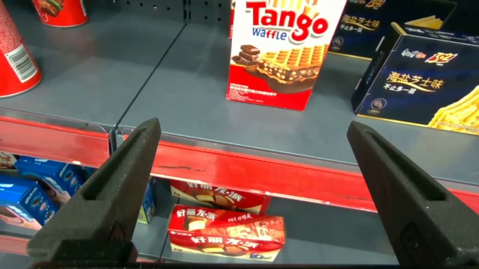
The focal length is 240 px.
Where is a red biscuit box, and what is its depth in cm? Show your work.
Pixel: (224, 229)
Opposite edges: (169, 226), (285, 239)
Apparent size = √((285 - 169)² + (239 - 226)²) = 117 px
True size ≈ 24.5 cm
Depth = focal length × true size / apparent size = 240 × 24.5 / 117 = 50.3 cm
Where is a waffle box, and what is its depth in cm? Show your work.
Pixel: (281, 51)
Opposite edges: (231, 49), (326, 55)
Apparent size = √((326 - 231)² + (55 - 49)²) = 95 px
True size ≈ 10.1 cm
Depth = focal length × true size / apparent size = 240 × 10.1 / 95 = 25.5 cm
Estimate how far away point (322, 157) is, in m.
0.264
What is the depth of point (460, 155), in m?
0.288
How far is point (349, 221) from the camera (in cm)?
67.1
